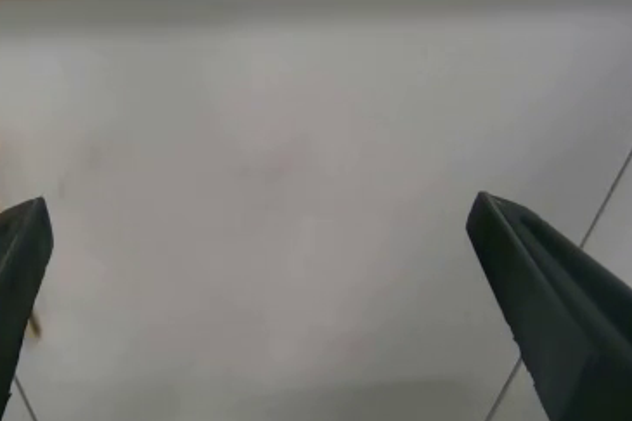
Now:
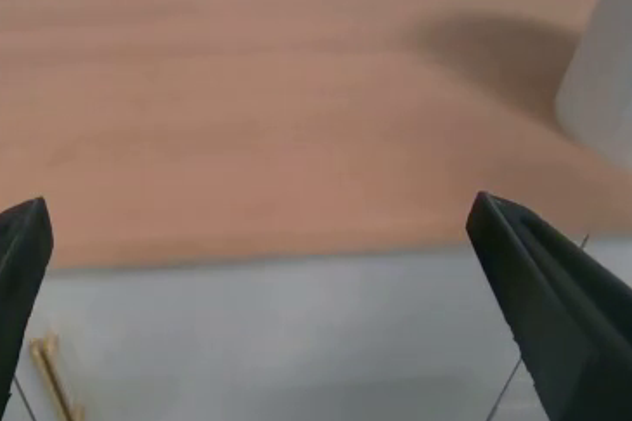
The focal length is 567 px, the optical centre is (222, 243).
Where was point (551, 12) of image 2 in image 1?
out of view
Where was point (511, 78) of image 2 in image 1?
out of view
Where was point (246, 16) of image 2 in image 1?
out of view
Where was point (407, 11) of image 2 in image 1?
out of view
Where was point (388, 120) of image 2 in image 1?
out of view
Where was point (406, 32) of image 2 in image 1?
out of view
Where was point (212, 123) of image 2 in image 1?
out of view
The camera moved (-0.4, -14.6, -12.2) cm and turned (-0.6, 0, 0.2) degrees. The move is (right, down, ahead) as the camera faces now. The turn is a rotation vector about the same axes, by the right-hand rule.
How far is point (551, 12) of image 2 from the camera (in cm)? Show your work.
In image 1: out of view, so can't triangulate
Depth ≈ 59.3 cm
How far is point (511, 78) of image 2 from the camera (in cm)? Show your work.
In image 1: out of view, so can't triangulate
Depth ≈ 47.8 cm
